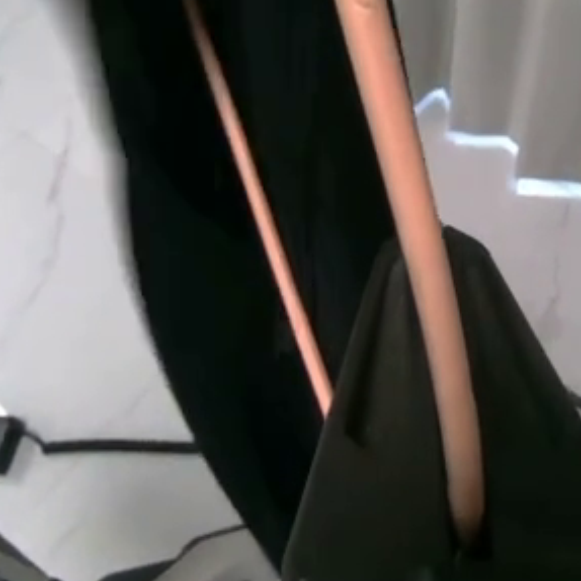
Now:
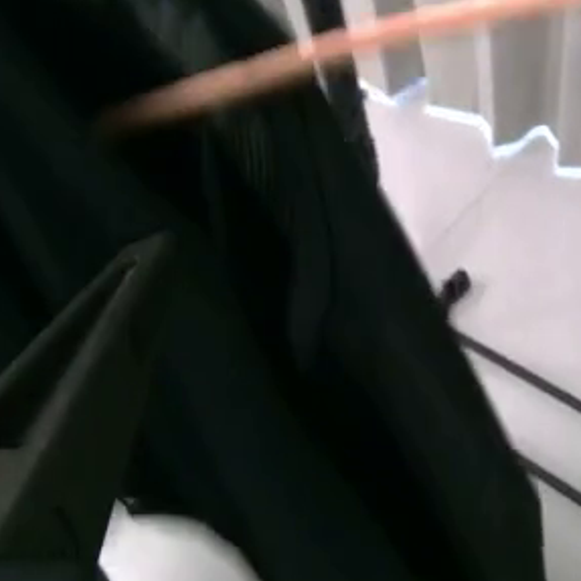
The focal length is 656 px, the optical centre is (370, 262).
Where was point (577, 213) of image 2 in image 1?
[473, 180]
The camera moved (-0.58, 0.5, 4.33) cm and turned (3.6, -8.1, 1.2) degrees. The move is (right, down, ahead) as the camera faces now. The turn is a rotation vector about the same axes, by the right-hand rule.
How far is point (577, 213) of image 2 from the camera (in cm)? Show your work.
In image 1: (473, 180)
Lens distortion: small
With the camera's turn undone = (473, 180) rotated by (-3.6, 8.1, -1.2) degrees = (569, 216)
Disparity in x = 569 - 577 = -8 px, too small to triangulate
Depth ≈ 139.9 cm
